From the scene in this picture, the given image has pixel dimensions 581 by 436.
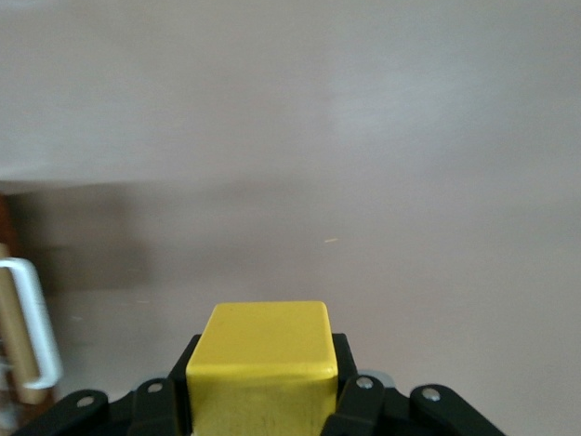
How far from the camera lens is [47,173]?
543mm

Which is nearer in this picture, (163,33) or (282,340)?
(282,340)

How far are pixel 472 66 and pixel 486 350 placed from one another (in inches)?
16.59

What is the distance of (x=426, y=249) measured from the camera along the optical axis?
52.7cm

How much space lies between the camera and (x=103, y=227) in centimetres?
55.4

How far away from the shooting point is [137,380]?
1.994ft

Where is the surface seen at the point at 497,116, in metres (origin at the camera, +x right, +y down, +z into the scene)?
(0.281, -0.137, 0.482)

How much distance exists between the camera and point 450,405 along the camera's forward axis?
0.329ft

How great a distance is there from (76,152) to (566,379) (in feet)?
2.713

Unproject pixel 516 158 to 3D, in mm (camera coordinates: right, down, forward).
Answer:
(313, -82, 492)

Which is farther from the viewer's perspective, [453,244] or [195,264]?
[195,264]

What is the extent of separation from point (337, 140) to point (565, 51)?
0.312 metres

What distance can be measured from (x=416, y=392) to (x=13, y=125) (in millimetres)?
645

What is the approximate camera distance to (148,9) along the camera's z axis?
1.593ft

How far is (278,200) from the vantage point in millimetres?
528

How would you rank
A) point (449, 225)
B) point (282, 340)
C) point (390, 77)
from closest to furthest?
point (282, 340)
point (390, 77)
point (449, 225)

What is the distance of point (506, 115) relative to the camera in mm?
481

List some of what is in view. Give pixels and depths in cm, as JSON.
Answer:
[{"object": "yellow block", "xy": [262, 367], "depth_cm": 11.7}, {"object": "handle", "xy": [32, 320], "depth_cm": 42.7}]
